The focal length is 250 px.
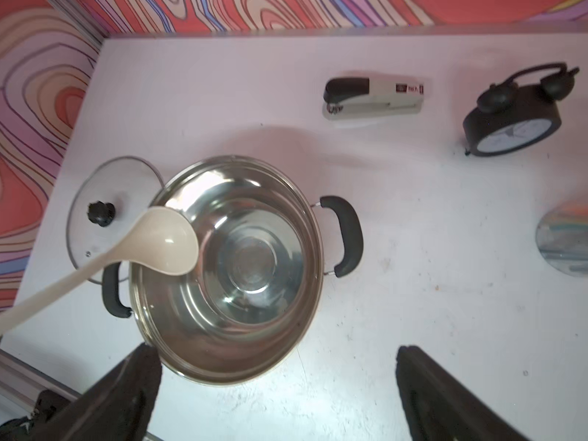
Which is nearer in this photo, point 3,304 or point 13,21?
point 13,21

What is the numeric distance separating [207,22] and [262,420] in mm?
721

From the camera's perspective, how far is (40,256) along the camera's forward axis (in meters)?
0.517

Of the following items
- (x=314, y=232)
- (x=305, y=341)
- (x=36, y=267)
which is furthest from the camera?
(x=36, y=267)

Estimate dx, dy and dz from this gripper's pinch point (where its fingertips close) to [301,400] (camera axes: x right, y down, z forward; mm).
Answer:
(13, 193, 267)

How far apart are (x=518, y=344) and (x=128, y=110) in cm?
78.8

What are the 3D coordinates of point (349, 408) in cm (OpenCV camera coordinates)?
(7.6, 24.3, 34.8)

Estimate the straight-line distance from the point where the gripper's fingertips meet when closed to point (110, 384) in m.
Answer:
0.056

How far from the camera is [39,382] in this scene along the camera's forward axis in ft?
1.503

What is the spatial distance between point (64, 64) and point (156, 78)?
0.804 ft

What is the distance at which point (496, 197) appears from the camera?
0.362 m

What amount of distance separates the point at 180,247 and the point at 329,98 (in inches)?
11.71

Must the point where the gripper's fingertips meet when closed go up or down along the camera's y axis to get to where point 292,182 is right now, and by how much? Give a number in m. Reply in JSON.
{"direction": "up", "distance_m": 0.093}

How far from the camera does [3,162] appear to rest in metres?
0.489

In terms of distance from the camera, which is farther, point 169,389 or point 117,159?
point 117,159

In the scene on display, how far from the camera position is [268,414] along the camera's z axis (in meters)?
0.367

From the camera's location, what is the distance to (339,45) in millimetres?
463

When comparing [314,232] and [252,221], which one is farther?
[252,221]

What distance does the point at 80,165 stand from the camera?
540mm

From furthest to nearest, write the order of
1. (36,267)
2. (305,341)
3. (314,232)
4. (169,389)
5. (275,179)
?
(36,267) > (169,389) > (305,341) > (275,179) > (314,232)

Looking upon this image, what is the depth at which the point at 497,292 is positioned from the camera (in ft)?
1.118

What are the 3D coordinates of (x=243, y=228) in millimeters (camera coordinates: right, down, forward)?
(-91, 12, 427)

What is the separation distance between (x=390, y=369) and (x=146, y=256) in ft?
1.135

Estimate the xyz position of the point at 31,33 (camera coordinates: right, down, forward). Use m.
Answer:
(-0.565, -0.375, 0.500)

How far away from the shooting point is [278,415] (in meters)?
0.364

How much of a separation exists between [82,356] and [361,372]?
1.693ft

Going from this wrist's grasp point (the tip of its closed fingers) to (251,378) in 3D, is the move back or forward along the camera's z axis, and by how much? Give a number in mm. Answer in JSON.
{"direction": "forward", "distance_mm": 173}
